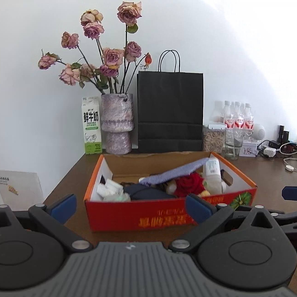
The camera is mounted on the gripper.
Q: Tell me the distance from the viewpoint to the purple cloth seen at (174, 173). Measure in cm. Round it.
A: About 32 centimetres.
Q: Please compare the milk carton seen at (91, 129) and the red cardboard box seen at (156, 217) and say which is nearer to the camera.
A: The nearer one is the red cardboard box.
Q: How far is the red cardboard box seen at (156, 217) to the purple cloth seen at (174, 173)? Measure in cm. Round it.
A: About 10 centimetres, straight-line.
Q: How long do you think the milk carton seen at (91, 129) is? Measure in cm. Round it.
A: Looks like 24 centimetres.
